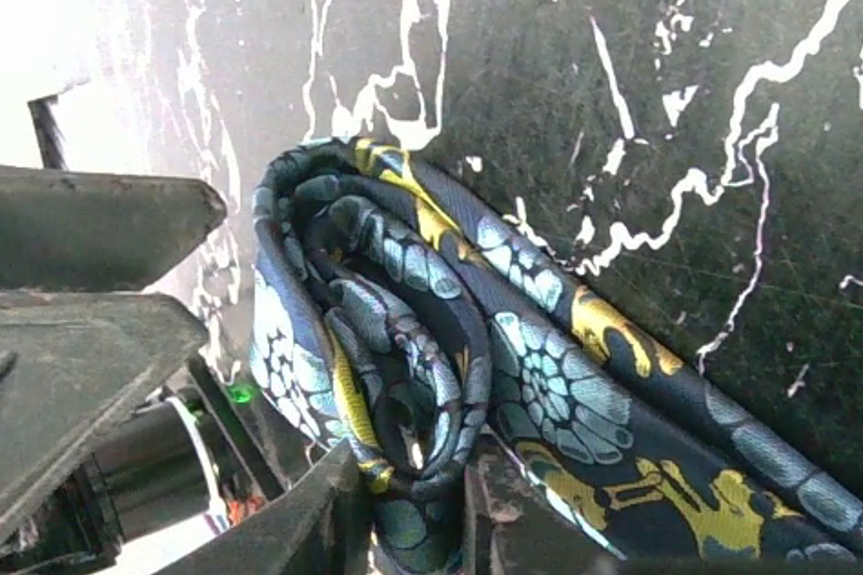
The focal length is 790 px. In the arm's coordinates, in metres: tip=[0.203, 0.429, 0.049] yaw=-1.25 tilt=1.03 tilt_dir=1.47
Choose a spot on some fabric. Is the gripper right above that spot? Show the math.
Fabric: pixel (434, 337)
Spot straight below the gripper: (539, 399)
Error right in the picture ~ -0.007 m
Error up in the picture ~ 0.018 m
Picture right, in the arm's axes = (cos(yaw), sin(yaw)) = (cos(-1.25), sin(-1.25)) = (0.315, -0.949)
Picture up, in the arm's axes = (-sin(yaw), cos(yaw)) = (0.949, 0.315)
Move = error right * picture right + error up * picture up = -0.007 * (0.315, -0.949) + 0.018 * (0.949, 0.315) = (0.015, 0.012) m
New position = tip + move = (0.203, 0.429) + (0.015, 0.012) = (0.218, 0.441) m
Distance to move = sqrt(0.015**2 + 0.012**2) = 0.019 m
Lined up (within 0.02 m)? 0.019 < 0.02, so yes
